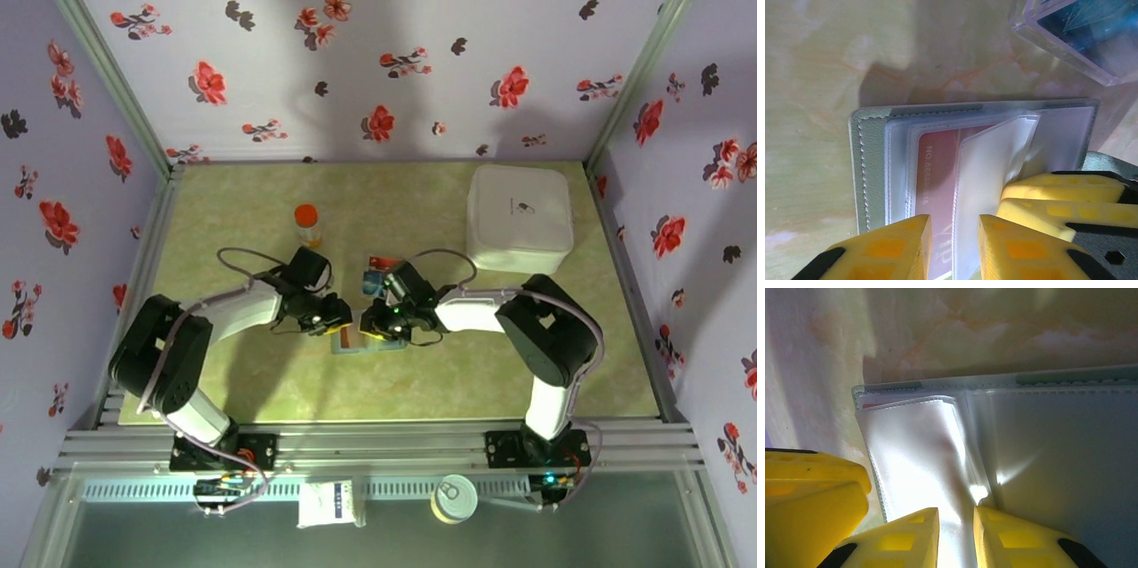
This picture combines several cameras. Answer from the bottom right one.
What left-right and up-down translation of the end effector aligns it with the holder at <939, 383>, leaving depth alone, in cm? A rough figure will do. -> left: 1 cm and up: 5 cm
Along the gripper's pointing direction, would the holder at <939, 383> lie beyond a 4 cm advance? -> no
